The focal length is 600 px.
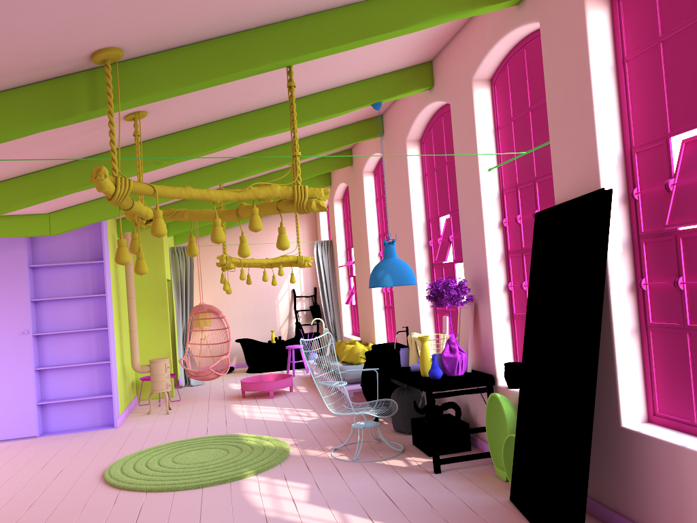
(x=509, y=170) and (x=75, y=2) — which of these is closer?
(x=75, y=2)

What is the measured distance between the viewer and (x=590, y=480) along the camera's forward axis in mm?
4257

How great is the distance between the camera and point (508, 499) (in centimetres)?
467

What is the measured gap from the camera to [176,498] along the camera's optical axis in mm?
5273

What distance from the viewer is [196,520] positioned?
15.5 ft

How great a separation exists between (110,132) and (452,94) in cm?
359

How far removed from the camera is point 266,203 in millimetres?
4569

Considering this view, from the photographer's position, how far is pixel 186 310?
39.6 feet

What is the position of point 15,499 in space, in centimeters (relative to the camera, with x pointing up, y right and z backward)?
(-214, -309, -559)

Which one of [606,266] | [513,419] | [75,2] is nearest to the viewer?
[75,2]

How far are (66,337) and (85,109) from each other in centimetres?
553

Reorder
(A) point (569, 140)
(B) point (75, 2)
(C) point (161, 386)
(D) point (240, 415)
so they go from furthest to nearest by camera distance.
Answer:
(C) point (161, 386) → (D) point (240, 415) → (A) point (569, 140) → (B) point (75, 2)

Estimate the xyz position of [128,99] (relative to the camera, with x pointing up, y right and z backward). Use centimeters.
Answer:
(112, -145, -398)

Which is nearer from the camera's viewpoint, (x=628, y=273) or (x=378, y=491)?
(x=628, y=273)

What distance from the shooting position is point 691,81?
341 cm

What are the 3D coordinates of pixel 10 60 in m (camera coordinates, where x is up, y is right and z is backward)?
(1.20, -1.95, -3.48)

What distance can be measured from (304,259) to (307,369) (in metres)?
3.39

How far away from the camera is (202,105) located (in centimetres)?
547

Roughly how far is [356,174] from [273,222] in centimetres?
454

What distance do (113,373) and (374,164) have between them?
505cm

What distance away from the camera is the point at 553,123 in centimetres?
440

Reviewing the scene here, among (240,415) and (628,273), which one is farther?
(240,415)

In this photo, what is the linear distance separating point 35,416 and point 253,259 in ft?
12.2
